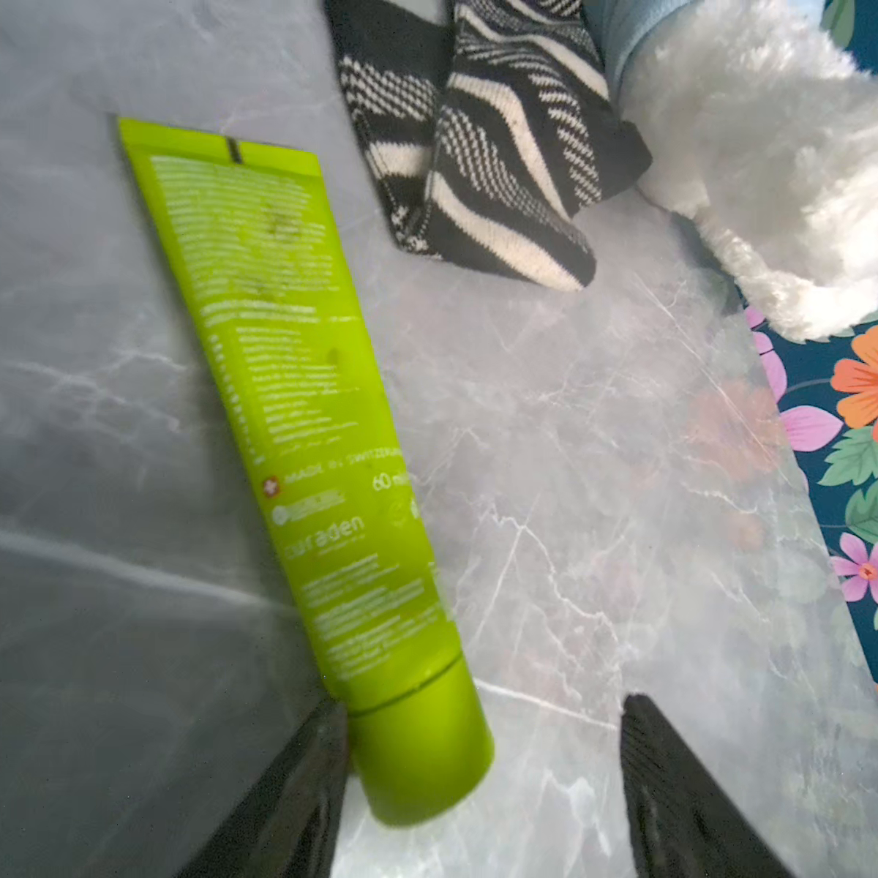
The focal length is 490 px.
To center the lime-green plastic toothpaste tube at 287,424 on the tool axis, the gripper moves 0.04 m left and 0.05 m up.
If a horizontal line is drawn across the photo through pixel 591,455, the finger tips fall below it.
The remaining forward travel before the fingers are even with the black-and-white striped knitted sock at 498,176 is 0.13 m.
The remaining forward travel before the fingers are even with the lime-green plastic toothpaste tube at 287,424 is 0.03 m.
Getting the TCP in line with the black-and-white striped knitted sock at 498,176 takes 0.00 m right and 0.09 m up.
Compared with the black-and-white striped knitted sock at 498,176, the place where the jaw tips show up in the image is lower.
